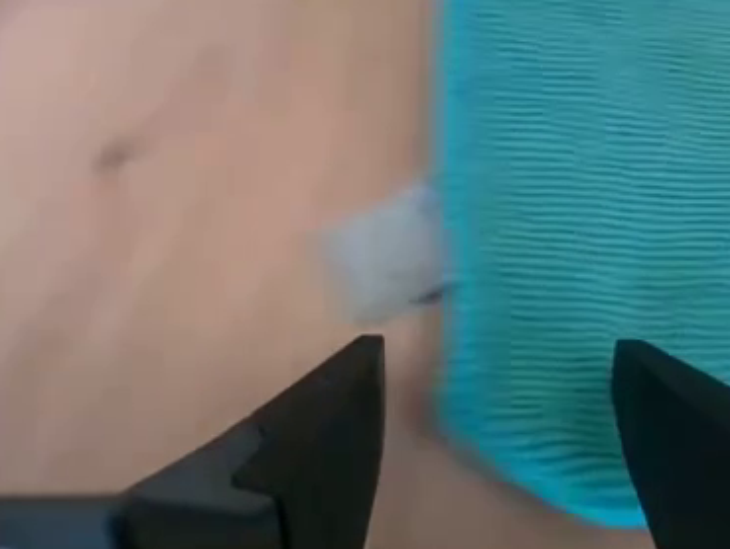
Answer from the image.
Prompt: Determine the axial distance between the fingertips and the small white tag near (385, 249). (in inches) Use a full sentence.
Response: In the gripper's forward direction, the gap from the tips to the small white tag near (385, 249) measures 0.6 in.

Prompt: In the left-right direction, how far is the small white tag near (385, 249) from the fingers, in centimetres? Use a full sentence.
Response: The lateral move that lines the hand up with the small white tag near (385, 249) is 2.2 cm to the left.

